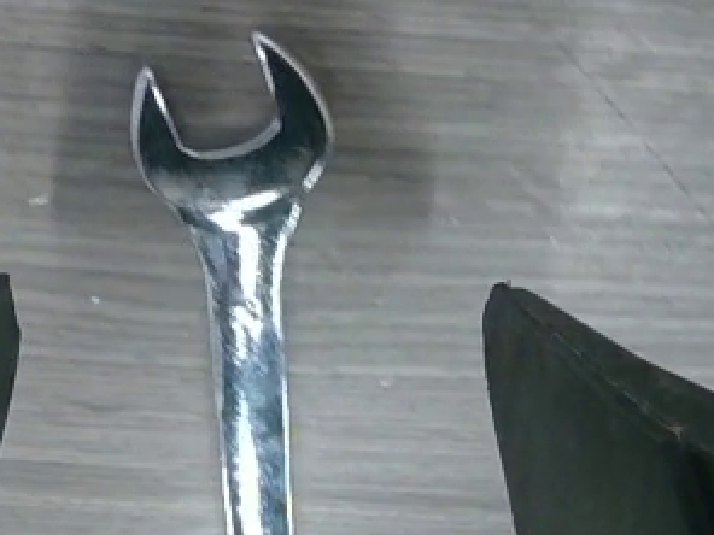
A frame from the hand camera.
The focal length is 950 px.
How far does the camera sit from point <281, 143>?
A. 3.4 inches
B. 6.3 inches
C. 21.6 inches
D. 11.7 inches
B

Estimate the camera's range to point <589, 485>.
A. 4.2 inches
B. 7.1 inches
A

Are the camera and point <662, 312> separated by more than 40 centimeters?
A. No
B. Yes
A

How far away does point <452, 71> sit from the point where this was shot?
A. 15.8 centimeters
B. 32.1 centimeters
A

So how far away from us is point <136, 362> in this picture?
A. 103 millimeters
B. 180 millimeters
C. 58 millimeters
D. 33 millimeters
B

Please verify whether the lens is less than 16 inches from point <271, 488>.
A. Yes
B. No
A

